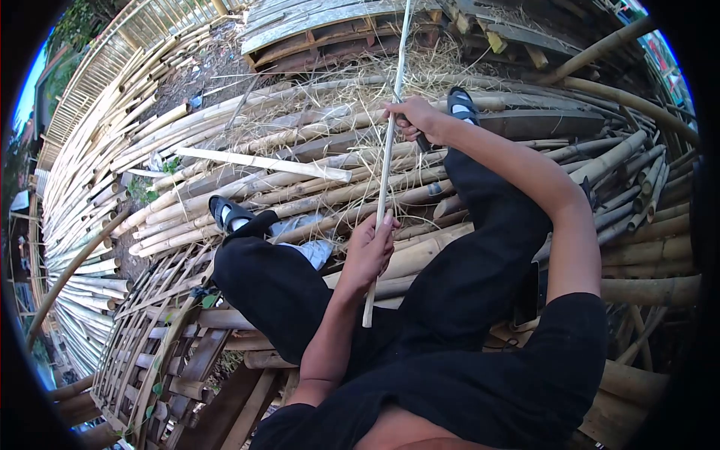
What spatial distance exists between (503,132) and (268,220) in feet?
2.97

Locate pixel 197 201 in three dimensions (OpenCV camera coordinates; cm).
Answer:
(-62.5, -5.8, 75.2)

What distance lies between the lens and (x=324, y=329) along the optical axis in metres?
0.33

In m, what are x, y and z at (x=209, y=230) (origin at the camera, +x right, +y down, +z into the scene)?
(-0.594, 0.062, 0.801)

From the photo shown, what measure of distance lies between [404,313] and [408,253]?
15.9cm

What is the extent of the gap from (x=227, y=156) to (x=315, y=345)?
815mm

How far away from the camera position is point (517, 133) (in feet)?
2.33

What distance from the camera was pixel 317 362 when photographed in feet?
1.06

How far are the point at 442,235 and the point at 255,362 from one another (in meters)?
0.68

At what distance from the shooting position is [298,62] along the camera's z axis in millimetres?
1007

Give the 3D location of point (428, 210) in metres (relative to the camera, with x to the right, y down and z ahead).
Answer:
(0.247, -0.016, 0.753)

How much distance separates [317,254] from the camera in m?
0.73

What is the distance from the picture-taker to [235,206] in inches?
27.72

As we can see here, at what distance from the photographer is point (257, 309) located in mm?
331

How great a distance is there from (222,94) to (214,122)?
37.1cm

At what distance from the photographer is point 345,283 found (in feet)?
1.05

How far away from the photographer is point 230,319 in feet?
1.67

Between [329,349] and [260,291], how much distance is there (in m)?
0.14
